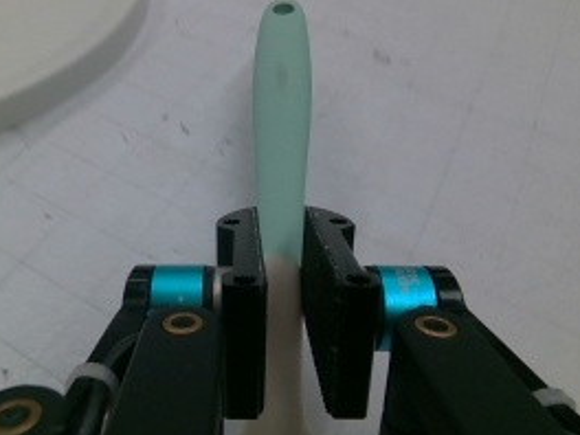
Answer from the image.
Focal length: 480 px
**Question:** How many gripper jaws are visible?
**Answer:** Two

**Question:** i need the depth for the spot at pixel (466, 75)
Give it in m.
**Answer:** 0.212 m

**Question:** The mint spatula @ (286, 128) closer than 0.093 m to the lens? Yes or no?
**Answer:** No

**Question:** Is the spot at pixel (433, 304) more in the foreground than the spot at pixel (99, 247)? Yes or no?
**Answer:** Yes

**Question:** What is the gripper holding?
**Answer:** A pale green utensil handle

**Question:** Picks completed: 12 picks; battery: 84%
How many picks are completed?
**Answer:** 12 picks

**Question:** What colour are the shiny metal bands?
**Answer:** Bright metallic blue

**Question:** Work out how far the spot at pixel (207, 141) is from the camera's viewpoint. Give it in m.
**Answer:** 0.166 m

